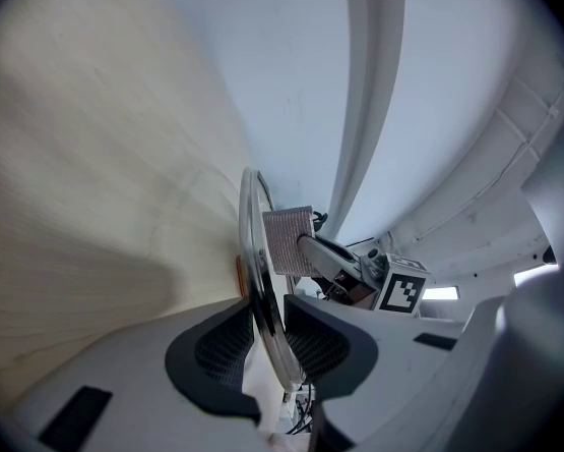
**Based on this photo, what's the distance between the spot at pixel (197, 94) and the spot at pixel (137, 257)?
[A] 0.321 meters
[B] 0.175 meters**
[A]

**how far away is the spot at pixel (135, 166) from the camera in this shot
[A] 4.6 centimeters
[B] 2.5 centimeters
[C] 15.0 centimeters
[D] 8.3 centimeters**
[D]

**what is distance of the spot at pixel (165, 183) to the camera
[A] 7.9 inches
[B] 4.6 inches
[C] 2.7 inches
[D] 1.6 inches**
[B]

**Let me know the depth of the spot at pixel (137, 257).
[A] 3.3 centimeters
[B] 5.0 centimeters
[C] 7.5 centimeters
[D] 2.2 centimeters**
[C]

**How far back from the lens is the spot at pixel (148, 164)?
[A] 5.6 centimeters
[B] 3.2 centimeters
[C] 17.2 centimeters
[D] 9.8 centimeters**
[D]

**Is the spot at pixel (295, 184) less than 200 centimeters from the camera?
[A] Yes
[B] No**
[A]

